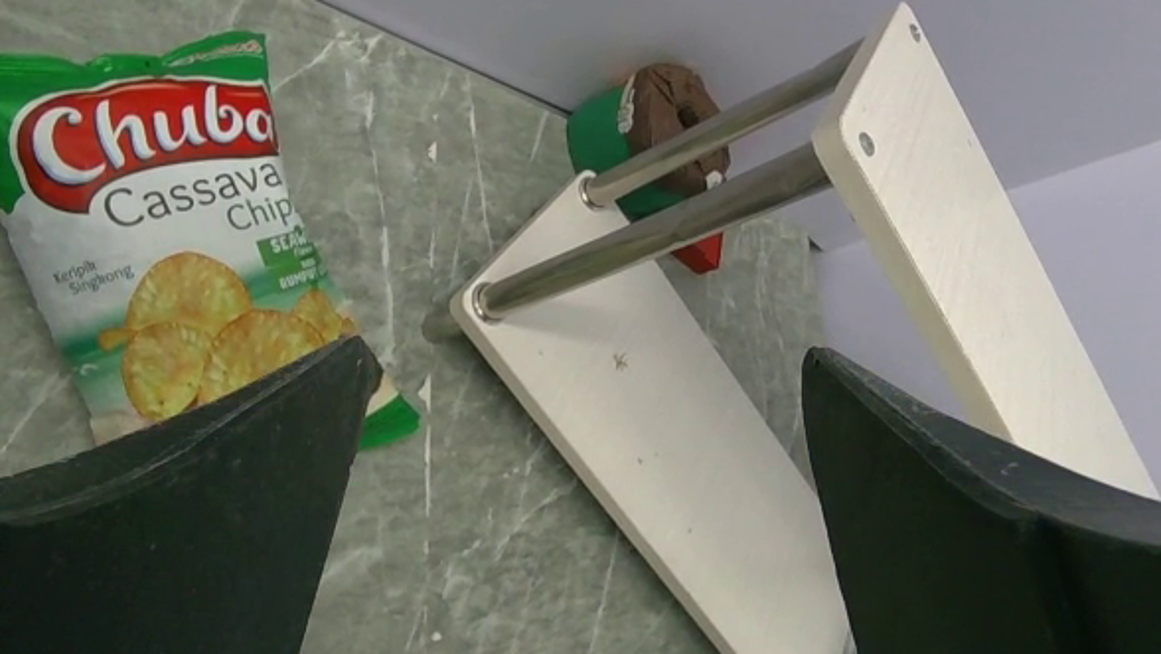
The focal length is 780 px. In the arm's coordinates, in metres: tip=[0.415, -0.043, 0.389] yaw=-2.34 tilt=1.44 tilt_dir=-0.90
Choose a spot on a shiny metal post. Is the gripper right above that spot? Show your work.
Shiny metal post: at (792, 176)
Going straight down, the gripper lands at: (66, 549)
Error right in the image: about 0.182 m
Error up in the image: about 0.161 m
Image right, in the arm's axes = (cos(yaw), sin(yaw)) = (cos(-2.34), sin(-2.34)) = (-0.696, -0.718)
Image up, in the arm's axes = (-sin(yaw), cos(yaw)) = (0.718, -0.696)
Move = error right * image right + error up * image up = 0.182 * (-0.696, -0.718) + 0.161 * (0.718, -0.696) = (-0.011, -0.243) m
Goal = tip + move = (0.415, -0.043) + (-0.011, -0.243) = (0.404, -0.286) m
Distance to move = sqrt((-0.011)^2 + (-0.243)^2) = 0.243 m
Lined up (within 0.02 m)? 0.243 >= 0.02, so no
